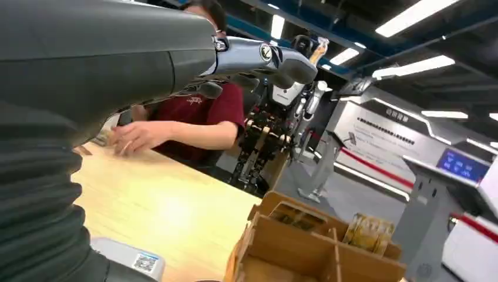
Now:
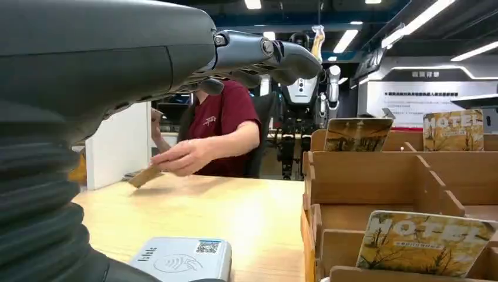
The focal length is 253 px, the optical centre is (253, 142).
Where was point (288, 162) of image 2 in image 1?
[247, 150]
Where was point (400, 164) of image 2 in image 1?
[320, 247]
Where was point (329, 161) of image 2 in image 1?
[269, 228]
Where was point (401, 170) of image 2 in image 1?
[320, 252]
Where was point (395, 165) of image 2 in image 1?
[316, 247]
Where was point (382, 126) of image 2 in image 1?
[319, 219]
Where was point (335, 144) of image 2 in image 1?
[279, 214]
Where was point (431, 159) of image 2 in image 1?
[343, 252]
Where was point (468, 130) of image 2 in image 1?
[380, 235]
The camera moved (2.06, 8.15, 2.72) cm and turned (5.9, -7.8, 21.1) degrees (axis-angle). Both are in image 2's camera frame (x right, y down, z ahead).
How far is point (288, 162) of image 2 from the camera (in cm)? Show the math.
In image 1: (247, 150)
Lens distortion: small
With the camera's turn undone = (247, 150) rotated by (-5.9, 7.8, -21.1) degrees = (289, 171)
Parallax in y = 171 - 162 = 9 px, too small to triangulate
Estimated depth ≈ 210.9 cm
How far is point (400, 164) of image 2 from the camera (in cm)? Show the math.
In image 1: (320, 247)
Lens distortion: small
With the camera's turn undone = (320, 247) rotated by (-5.9, 7.8, -21.1) degrees = (405, 244)
Parallax in y = 244 - 164 = 80 px
Pixels from centre = 244 - 142 = 102 px
Depth = (focal length × move down - pixels from centre × move ahead) / parallax = (253 × 8.15 - 102 × 2.72) / 80 = (2061.95 - 277.44) / 80 = 1784.51 / 80 = 22.3 cm
